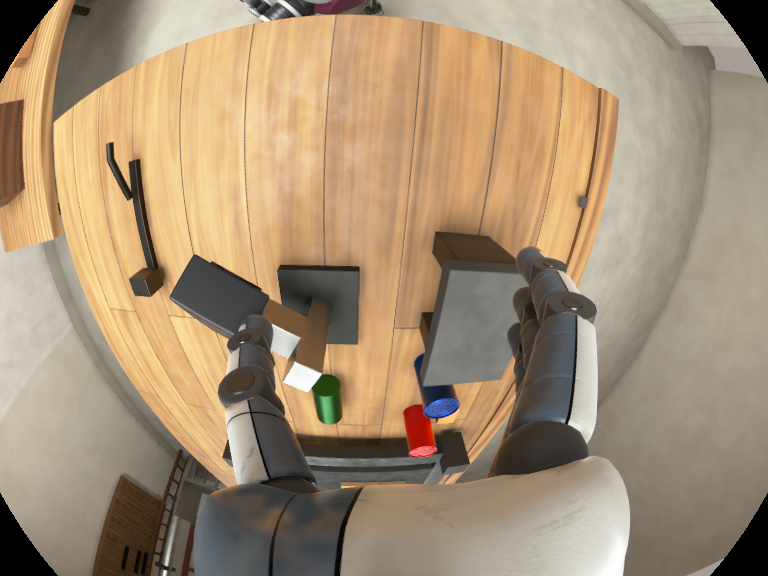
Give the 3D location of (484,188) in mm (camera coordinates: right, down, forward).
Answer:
(164, -162, 386)

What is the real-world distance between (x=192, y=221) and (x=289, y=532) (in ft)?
1.648

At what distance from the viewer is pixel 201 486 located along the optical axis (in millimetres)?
1716

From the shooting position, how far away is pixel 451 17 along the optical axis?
0.696 m

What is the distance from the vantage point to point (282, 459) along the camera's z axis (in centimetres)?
5.7

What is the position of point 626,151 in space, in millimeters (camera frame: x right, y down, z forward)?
(1548, -871, 993)

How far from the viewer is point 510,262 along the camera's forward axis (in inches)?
12.82

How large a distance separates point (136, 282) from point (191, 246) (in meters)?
0.144

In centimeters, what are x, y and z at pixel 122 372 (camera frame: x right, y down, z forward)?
(-272.5, 88.0, 165.0)

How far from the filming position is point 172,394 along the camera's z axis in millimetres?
608

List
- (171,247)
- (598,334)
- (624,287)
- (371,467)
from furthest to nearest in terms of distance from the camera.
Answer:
(598,334) > (624,287) > (371,467) > (171,247)

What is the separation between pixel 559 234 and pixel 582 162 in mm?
155

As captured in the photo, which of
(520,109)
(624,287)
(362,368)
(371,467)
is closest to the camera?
(520,109)

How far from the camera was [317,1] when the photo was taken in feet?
1.138

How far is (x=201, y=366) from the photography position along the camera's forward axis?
543mm

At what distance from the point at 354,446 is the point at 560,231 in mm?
769

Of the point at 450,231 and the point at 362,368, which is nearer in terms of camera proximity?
the point at 450,231

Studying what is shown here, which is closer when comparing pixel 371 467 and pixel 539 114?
pixel 539 114

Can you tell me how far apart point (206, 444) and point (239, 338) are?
1.134m

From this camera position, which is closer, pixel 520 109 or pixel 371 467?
pixel 520 109

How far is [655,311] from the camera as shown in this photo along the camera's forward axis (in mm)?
1752

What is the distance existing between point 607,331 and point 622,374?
4.431 ft

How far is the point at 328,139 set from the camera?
335mm
